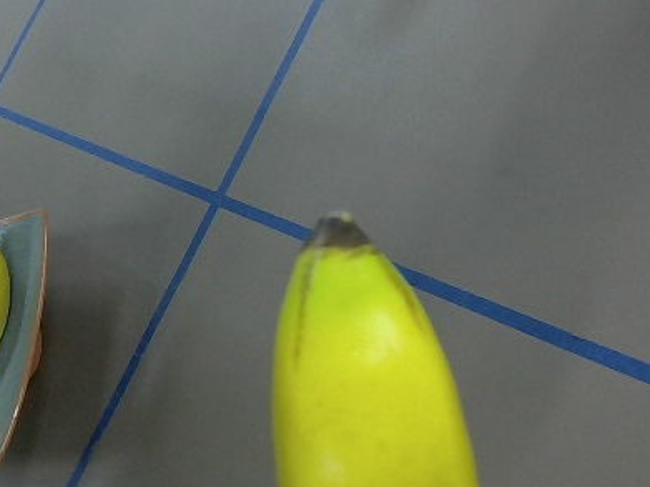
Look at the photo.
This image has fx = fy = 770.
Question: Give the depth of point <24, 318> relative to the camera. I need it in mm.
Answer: 619 mm

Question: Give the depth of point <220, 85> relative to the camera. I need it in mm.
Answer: 662 mm

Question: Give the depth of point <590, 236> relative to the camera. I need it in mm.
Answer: 443 mm

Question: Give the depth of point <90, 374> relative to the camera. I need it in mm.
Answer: 624 mm

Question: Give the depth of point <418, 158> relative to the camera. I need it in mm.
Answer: 526 mm

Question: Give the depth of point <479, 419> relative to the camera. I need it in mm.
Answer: 441 mm

